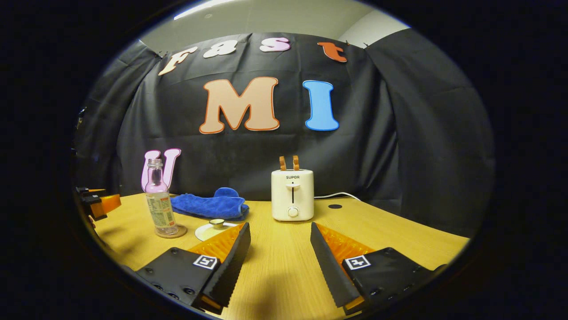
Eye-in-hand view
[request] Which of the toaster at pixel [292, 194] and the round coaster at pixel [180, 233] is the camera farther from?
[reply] the toaster
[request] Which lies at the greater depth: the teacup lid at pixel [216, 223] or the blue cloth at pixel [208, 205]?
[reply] the blue cloth
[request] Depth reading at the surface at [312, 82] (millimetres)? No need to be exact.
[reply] 647 millimeters
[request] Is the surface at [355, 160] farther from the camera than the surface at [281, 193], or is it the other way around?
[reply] the surface at [355, 160]
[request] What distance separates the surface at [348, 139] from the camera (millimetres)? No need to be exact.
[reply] 677 millimeters
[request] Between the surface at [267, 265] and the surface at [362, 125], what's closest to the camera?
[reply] the surface at [267, 265]
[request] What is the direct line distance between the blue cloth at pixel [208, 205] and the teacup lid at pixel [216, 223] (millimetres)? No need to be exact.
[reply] 201 millimeters
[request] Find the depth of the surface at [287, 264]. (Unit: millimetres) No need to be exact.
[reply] 190 millimeters
